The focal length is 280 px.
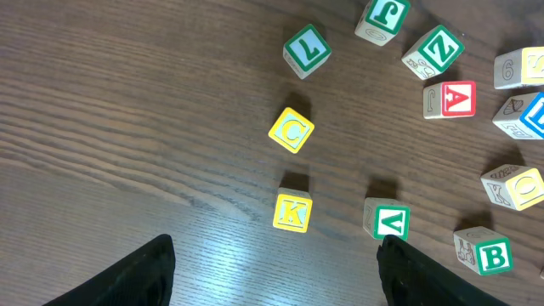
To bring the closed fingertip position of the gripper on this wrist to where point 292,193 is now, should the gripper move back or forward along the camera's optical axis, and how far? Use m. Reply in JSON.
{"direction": "forward", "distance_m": 0.152}

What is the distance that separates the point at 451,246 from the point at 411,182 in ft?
0.253

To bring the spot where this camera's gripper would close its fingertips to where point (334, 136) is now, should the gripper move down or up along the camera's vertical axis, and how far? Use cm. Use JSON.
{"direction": "up", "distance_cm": 5.0}

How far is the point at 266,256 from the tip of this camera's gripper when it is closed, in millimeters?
189

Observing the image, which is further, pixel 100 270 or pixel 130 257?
pixel 100 270

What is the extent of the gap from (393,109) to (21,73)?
0.358m

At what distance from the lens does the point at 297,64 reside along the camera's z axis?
23.1 centimetres

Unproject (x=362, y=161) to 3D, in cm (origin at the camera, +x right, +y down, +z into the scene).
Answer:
(8.5, 0.7, 26.6)

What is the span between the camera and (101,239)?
27.2 cm

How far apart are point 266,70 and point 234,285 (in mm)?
213

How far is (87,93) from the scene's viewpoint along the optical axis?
0.864ft

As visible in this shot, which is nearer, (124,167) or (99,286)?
(99,286)

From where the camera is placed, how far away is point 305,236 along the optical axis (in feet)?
0.888

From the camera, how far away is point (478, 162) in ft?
0.869

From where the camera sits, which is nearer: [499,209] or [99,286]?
[99,286]

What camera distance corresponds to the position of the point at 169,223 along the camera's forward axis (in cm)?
27.0

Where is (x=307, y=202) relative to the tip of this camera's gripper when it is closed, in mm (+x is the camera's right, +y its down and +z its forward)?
(29, 9, 142)

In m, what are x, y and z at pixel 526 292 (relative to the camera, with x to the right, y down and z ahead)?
(0.251, 0.139, 0.273)

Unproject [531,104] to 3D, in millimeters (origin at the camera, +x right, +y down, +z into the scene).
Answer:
(218, -41, 231)

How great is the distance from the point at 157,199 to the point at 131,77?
11.9 cm

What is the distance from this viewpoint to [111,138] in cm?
26.6

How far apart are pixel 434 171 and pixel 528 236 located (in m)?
0.115

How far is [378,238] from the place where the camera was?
0.239 m

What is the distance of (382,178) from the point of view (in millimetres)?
266

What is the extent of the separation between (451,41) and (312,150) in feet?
0.489
